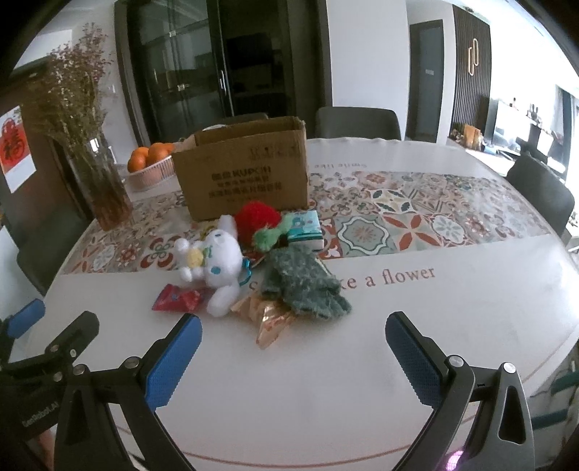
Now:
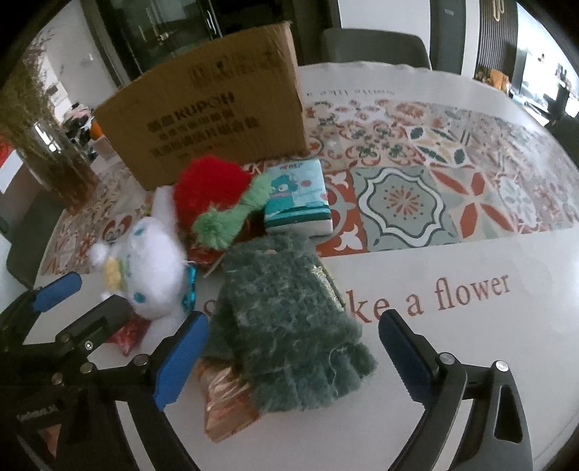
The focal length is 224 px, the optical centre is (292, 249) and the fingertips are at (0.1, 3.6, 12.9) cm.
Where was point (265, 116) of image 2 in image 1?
[286, 183]
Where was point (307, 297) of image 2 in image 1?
[314, 268]
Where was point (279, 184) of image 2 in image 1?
[295, 221]
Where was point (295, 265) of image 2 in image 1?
[307, 256]
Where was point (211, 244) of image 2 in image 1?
[261, 246]
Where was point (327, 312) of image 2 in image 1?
[324, 275]
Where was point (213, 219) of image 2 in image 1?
[266, 232]
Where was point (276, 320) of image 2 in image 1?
[301, 274]
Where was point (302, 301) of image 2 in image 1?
[312, 269]
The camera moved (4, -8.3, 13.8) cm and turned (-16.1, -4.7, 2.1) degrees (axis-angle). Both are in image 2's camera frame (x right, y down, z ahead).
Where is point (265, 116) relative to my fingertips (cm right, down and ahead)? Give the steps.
Same point in image 1: (286, 183)
Lens distortion: too large to triangulate
Estimated depth ≈ 19.3 cm
Right of the camera ≈ -2.7 cm
Down from the camera ≈ -13.2 cm
Offset = (right, down, depth) − fingertips = (-2.7, -13.2, 19.3) − (0.1, 3.6, 12.9) = (-2.8, -16.8, 6.4) cm
Between the fingers? no
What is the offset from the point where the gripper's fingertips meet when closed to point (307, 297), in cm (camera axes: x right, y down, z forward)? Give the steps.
Same point in image 1: (314, 268)
Lens distortion: small
Corrected for the turn = (314, 268) rotated by (16.1, 4.7, -2.1) degrees = (333, 203)
Parallax in y = 203 − 297 = -94 px
Pixels from centre = 203 − 249 = -46 px
Depth = (focal length × move down − pixels from centre × move ahead) / parallax = (224 × (-8.3) − (-46) × 13.8) / (-94) = (-1859.2 − (-634.8)) / (-94) = -1224.4 / (-94) = 13.0 cm
Right of the camera = (x − centre x) × depth / focal length = (307 − 292) × 13.0 / 224 = 0.9 cm
Down from the camera = (y − centre y) × depth / focal length = (297 − 249) × 13.0 / 224 = 2.8 cm
Offset = (right, down, depth) − fingertips = (0.9, 2.8, 13.0) − (0.1, 3.6, 12.9) = (0.8, -0.8, 0.1) cm
Between the fingers? yes
